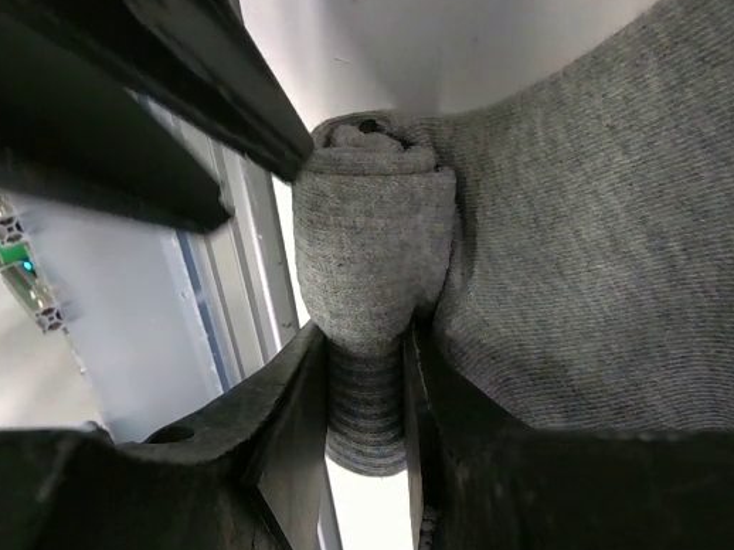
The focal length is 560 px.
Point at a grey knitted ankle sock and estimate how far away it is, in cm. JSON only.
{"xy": [373, 199], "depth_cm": 11.0}
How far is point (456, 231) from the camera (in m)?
0.126
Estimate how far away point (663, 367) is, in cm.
10.3
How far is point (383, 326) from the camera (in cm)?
12.4
